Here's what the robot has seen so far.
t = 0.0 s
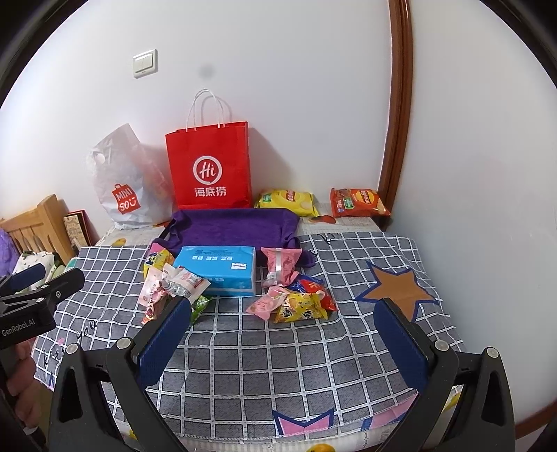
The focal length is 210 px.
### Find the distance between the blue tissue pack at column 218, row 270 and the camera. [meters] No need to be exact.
0.36 meters

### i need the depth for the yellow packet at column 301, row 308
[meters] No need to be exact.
0.32 meters

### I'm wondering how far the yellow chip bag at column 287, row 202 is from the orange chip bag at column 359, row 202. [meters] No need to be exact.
0.23 meters

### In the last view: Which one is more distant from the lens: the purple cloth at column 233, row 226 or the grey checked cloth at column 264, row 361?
the purple cloth

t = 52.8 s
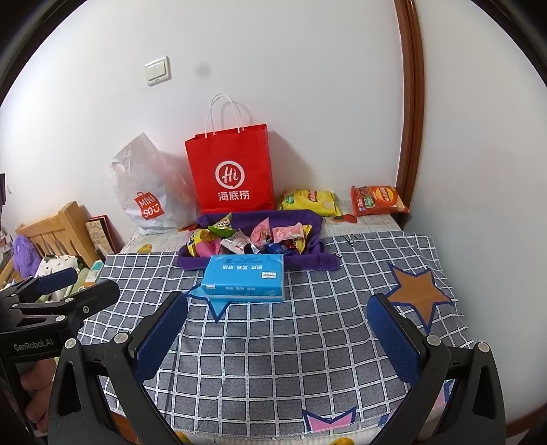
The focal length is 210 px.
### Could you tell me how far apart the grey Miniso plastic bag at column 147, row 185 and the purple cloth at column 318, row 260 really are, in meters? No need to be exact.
0.50 meters

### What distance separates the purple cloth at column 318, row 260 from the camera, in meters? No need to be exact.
0.45 meters

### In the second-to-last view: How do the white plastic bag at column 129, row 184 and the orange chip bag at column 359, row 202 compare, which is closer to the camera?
the white plastic bag

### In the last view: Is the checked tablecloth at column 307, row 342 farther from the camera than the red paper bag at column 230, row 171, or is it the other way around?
the red paper bag

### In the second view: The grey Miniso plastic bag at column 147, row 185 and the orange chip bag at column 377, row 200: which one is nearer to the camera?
the grey Miniso plastic bag

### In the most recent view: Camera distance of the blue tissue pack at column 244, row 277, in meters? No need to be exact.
0.38 meters

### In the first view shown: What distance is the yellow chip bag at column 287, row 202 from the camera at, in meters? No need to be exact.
0.64 meters

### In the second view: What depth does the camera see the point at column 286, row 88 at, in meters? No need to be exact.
0.50 meters

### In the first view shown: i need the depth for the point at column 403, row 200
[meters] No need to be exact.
0.63 meters

